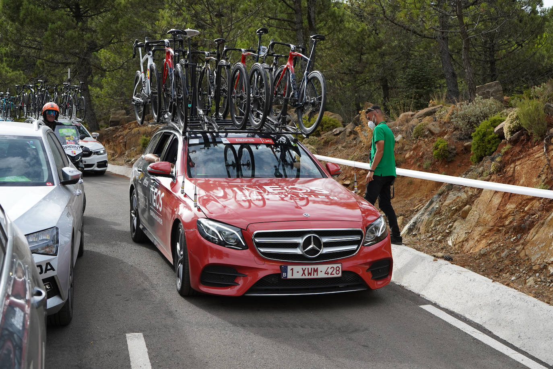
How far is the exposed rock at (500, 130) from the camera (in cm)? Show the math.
Edge pixels: (502, 122), (502, 139)
Real span ≈ 28.6 cm
Span in pixels = 139 − 122 = 17 px
Focal length ≈ 590 px
Distance = focal length × real span ÷ span in pixels = 590 × 28.6 ÷ 17 = 992.6 cm
